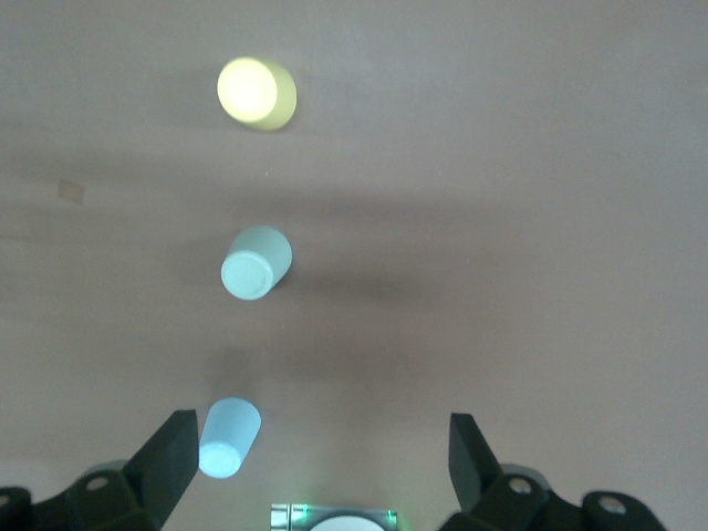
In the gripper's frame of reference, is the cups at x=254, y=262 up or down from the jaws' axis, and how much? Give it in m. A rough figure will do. Move the gripper 0.03 m up.
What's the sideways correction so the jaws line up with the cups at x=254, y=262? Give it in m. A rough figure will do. It's 0.09 m left.
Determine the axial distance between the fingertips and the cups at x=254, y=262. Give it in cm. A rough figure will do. Still 29 cm.
